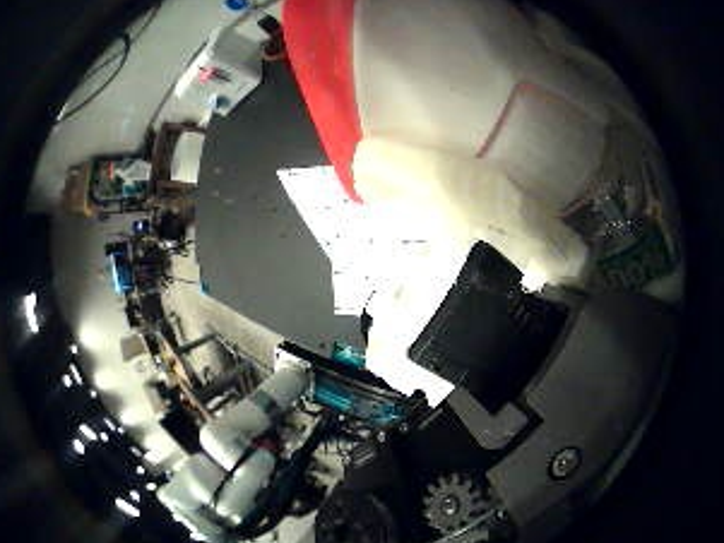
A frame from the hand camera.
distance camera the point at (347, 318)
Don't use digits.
Three hundred eight millimetres.
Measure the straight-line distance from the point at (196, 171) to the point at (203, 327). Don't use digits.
Two thousand six hundred eleven millimetres.
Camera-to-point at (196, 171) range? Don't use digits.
Six hundred sixty-seven millimetres.
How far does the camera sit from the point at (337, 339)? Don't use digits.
Three hundred twenty-four millimetres.
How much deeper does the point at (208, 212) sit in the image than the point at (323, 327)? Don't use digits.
Seventy-nine millimetres.
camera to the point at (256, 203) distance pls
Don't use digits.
Three hundred thirty-five millimetres.
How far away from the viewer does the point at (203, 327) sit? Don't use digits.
Two thousand one hundred sixty-five millimetres.
